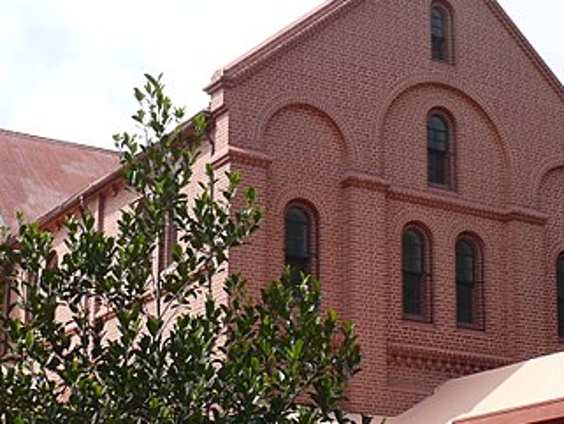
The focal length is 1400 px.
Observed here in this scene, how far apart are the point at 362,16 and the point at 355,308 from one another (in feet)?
20.3

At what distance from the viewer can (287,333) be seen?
13.7 meters

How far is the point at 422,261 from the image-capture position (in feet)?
93.3

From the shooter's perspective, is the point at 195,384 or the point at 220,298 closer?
the point at 195,384

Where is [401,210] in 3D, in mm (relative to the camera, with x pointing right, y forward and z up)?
(2404, 28289, 30)

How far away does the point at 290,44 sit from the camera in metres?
27.5

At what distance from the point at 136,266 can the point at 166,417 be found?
1623 mm

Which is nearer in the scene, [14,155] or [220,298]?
[220,298]

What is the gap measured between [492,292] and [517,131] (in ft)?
12.3

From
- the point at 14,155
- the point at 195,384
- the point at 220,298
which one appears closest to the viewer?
the point at 195,384

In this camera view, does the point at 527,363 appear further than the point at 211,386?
Yes

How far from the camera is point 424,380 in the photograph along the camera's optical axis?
89.9 feet

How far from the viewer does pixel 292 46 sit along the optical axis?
2757cm

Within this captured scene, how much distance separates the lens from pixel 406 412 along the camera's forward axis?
2655 cm

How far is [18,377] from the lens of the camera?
13.2 m

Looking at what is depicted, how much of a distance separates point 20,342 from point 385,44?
17.1m

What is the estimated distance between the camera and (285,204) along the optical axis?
26.7m

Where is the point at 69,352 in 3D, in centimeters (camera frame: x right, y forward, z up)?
(-209, 1369, -138)

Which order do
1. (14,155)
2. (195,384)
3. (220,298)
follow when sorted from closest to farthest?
(195,384), (220,298), (14,155)

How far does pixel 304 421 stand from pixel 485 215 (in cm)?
1672

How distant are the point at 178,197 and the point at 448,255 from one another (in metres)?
15.3

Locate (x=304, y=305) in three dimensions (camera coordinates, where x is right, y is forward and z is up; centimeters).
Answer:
(22, 1349, -90)

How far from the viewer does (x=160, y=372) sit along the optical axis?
13.1 meters
